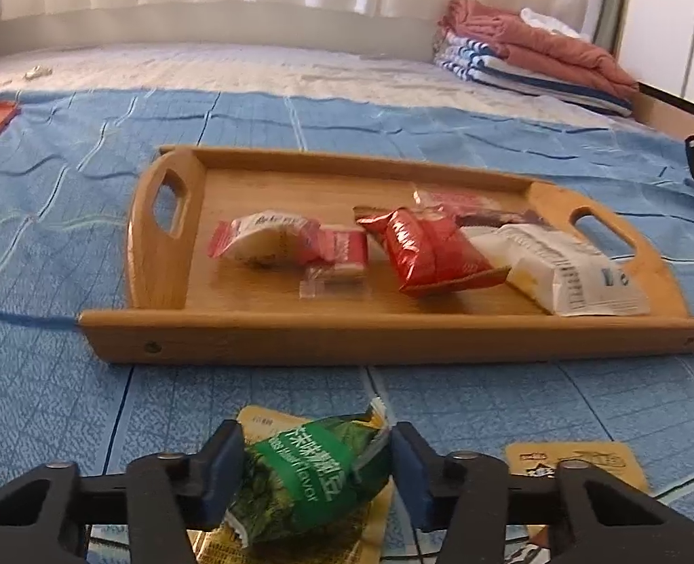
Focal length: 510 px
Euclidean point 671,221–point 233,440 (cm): 58.8
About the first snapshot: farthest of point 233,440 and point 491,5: point 491,5
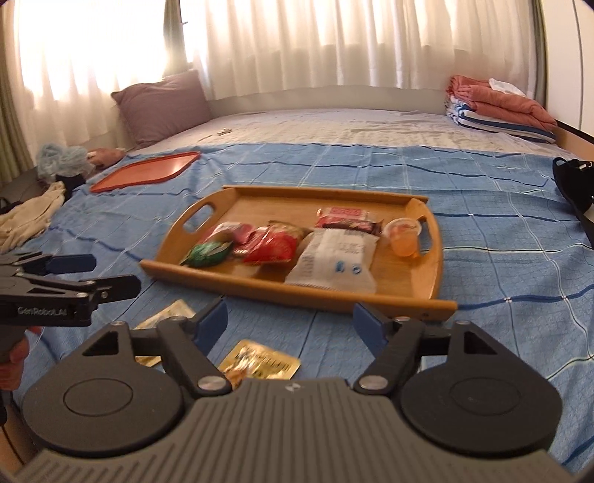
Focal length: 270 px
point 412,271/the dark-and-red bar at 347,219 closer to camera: point 412,271
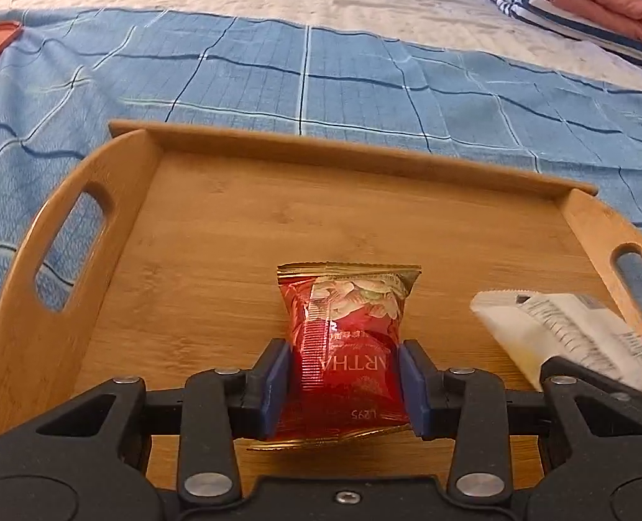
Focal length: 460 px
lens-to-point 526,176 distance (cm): 32.1
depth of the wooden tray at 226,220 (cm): 25.6
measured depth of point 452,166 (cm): 31.3
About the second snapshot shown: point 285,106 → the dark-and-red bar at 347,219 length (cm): 145.8
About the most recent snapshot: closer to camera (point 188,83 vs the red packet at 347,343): red packet at 347,343
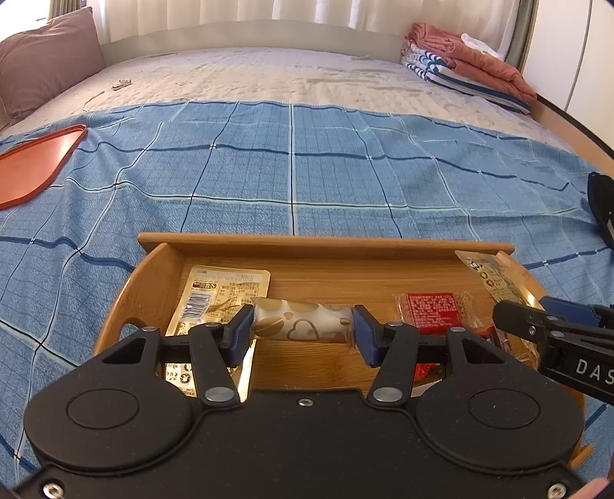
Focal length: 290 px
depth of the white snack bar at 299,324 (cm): 14.0
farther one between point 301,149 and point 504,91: point 504,91
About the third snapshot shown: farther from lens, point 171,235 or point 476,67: point 476,67
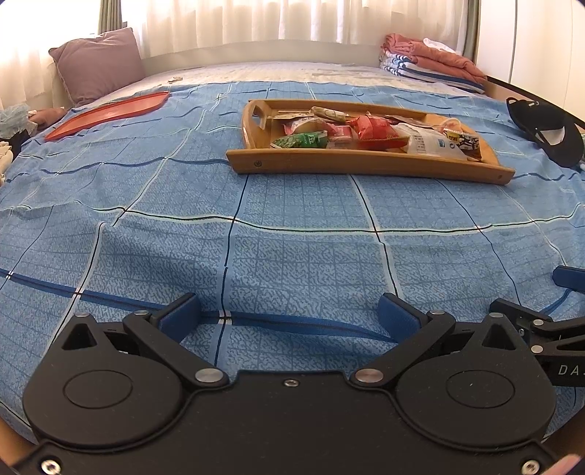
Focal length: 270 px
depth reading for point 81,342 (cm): 6.8
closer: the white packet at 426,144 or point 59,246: point 59,246
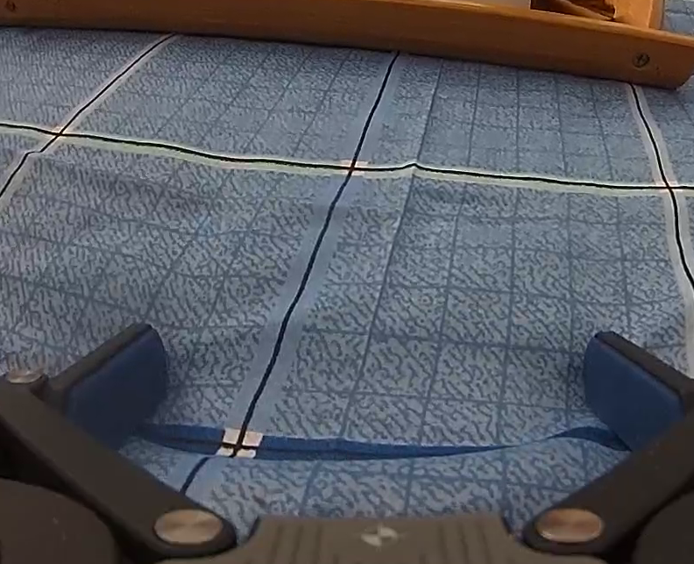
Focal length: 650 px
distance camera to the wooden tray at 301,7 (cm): 26.9
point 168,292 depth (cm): 16.9
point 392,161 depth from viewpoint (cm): 21.1
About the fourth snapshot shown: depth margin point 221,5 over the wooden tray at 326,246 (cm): 68.2
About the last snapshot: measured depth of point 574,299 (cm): 16.5
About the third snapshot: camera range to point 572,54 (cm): 84.8
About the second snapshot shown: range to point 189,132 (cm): 140.7
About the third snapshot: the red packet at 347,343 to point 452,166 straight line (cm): 19.9
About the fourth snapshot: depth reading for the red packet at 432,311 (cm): 20.3
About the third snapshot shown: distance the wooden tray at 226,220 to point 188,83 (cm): 21.1
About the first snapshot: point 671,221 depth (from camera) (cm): 51.7
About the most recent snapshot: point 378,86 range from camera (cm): 25.1
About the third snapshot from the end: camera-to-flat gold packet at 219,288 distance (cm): 20.7
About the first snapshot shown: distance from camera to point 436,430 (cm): 20.2
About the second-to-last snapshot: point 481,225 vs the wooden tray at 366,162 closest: point 481,225
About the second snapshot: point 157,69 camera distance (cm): 138.0
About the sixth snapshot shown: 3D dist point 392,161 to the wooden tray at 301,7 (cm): 10.5
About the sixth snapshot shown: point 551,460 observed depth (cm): 12.3
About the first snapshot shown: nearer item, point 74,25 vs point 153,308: point 153,308
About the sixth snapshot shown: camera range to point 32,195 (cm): 19.3
